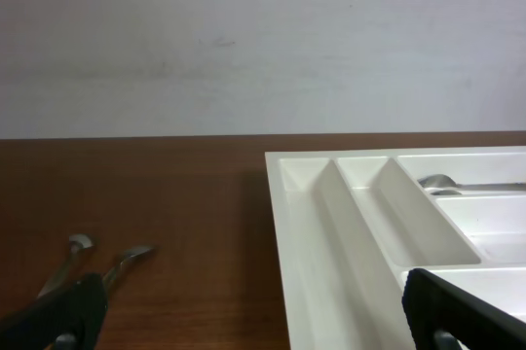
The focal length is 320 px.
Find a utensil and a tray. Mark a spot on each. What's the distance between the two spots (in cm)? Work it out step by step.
Utensil: at (82, 242), depth ≈ 35.3 cm
Tray: at (365, 228), depth ≈ 30.9 cm
Offset in the image plane ≈ 30.4 cm
Depth offset = 35.3 - 30.9 = 4.4 cm
Distance = √(offset in the image plane² + depth offset²) = √(30.4² + 4.4²) = 30.7 cm
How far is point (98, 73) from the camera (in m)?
0.559
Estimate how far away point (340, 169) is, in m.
0.414
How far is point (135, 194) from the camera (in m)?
0.444
